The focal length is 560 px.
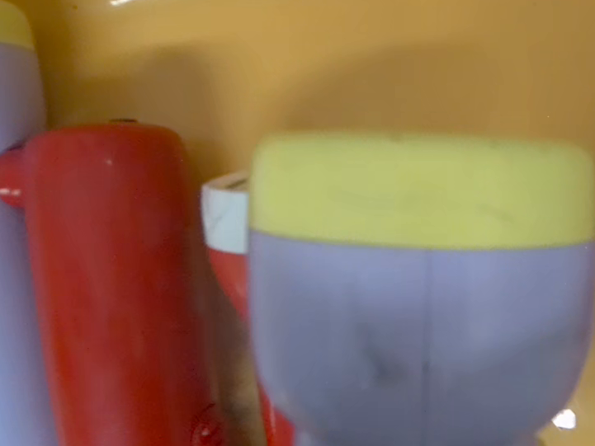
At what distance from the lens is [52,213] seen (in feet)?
0.445

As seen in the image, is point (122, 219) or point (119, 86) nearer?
point (122, 219)

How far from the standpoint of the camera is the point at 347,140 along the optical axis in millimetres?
62

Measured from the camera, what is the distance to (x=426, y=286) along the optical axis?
5.9 cm

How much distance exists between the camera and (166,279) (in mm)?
138

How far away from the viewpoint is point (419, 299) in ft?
0.196

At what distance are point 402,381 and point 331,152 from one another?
25 mm

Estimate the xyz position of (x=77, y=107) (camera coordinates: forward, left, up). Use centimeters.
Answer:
(16.9, 5.7, 2.9)

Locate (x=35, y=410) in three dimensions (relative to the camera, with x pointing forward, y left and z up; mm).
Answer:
(152, 62, -43)

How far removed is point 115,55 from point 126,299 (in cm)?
6.7

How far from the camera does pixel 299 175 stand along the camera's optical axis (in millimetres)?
65

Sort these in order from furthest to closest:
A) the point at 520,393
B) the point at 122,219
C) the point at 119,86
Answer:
the point at 119,86, the point at 122,219, the point at 520,393

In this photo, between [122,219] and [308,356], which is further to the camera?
[122,219]

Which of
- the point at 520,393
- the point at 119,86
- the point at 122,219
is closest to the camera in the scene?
the point at 520,393

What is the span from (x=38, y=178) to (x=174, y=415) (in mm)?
58

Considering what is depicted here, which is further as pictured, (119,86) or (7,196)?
(119,86)

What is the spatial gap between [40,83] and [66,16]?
0.78 inches

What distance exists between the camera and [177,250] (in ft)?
0.461

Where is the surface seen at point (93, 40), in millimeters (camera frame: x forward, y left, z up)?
(166, 52, 46)

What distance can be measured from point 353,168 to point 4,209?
115 mm

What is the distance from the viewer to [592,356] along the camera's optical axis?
0.481ft

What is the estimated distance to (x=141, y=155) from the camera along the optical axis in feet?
0.449

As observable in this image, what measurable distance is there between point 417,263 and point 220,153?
0.110m
